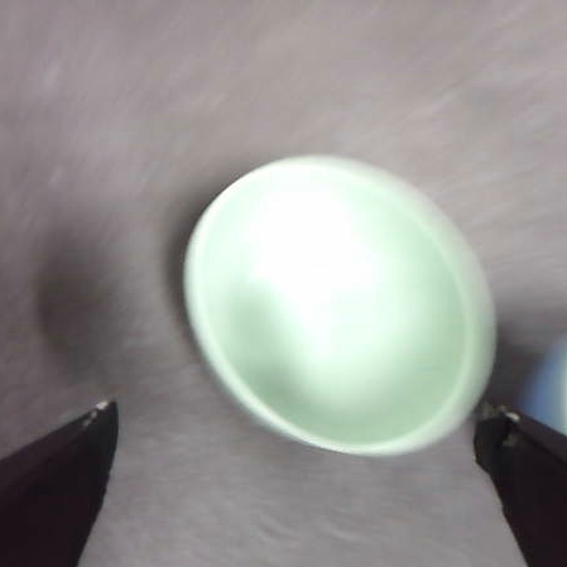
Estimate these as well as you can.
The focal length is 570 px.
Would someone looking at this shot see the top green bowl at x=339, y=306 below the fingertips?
No.
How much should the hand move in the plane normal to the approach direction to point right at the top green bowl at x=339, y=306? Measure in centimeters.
It's 2.2 cm to the right and 3.9 cm down in the gripper's frame.
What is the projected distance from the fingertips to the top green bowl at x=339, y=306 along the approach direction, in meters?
0.178 m forward.
